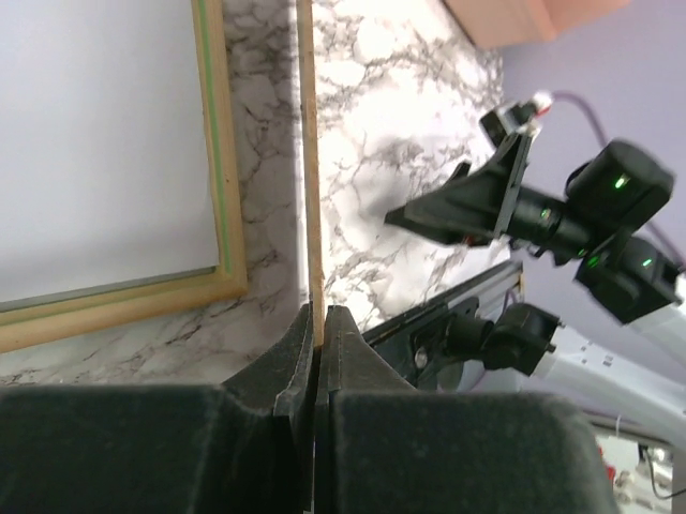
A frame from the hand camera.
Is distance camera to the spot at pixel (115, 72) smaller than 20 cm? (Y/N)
N
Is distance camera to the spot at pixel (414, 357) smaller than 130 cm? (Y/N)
Y
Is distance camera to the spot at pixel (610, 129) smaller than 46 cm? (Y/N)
N
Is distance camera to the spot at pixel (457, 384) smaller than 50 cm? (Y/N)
N
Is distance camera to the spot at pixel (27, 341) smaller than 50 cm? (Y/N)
Y
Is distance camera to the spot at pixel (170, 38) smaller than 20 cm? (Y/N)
N
